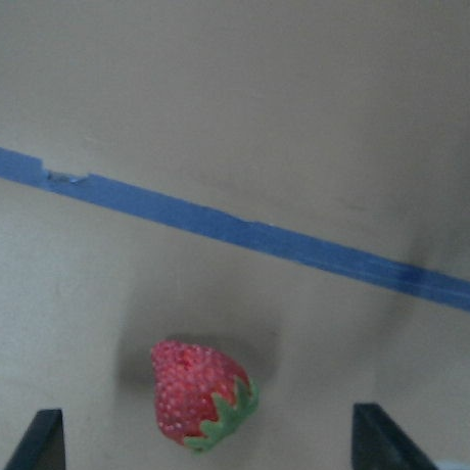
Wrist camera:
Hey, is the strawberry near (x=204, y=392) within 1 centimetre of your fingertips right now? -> Nope.
